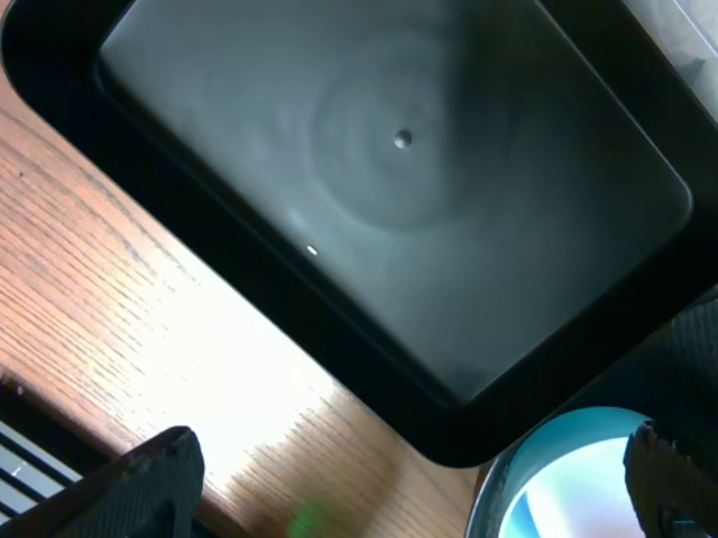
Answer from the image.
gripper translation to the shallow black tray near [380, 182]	1.7 centimeters left / 0.8 centimeters up / 16.3 centimeters forward
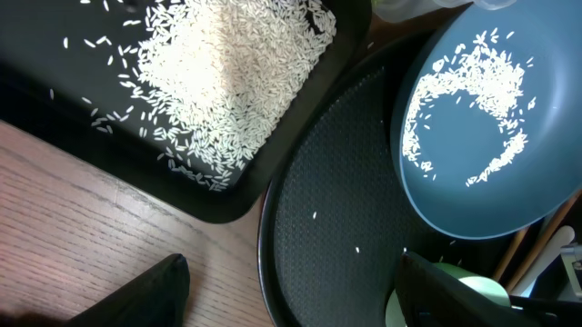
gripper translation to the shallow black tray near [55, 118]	15.6 centimeters left / 1.4 centimeters up / 11.5 centimeters forward
